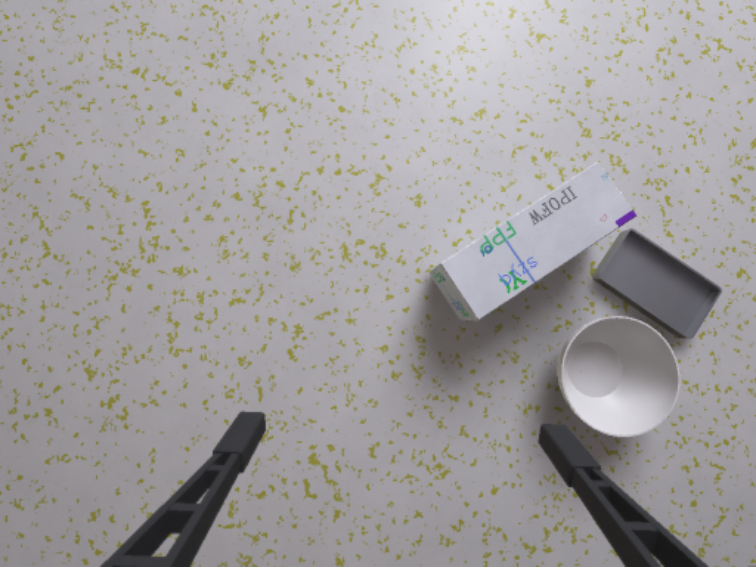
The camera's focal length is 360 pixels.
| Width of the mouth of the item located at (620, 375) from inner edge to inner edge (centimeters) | 9 |
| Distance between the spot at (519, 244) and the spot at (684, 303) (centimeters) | 18 |
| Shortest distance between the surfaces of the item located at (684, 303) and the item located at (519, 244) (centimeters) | 2 |
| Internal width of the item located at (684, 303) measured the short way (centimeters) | 5 |
